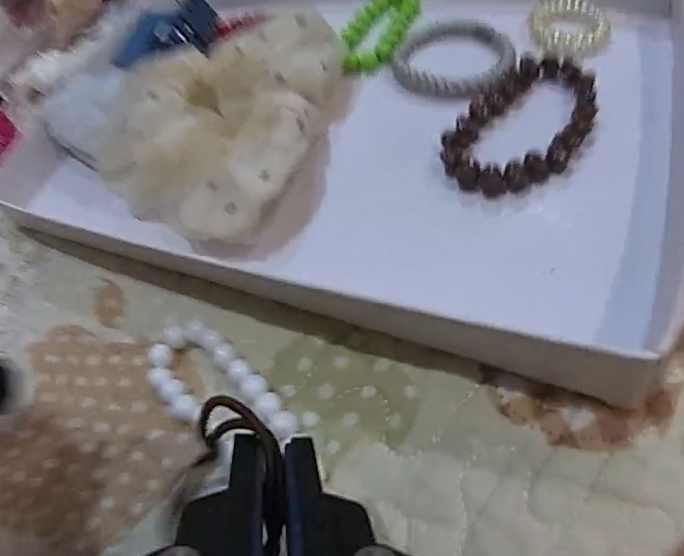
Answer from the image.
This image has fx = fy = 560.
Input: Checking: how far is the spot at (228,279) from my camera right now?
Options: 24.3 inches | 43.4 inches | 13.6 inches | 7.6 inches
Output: 7.6 inches
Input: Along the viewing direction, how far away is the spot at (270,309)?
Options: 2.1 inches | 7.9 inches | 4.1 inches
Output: 7.9 inches
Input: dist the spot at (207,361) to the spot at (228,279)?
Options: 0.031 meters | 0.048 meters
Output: 0.031 meters
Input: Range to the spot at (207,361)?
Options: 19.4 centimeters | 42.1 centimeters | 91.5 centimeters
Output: 19.4 centimeters
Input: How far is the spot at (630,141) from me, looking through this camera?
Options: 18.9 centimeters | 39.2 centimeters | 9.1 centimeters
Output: 18.9 centimeters
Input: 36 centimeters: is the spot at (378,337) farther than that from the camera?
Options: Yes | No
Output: No
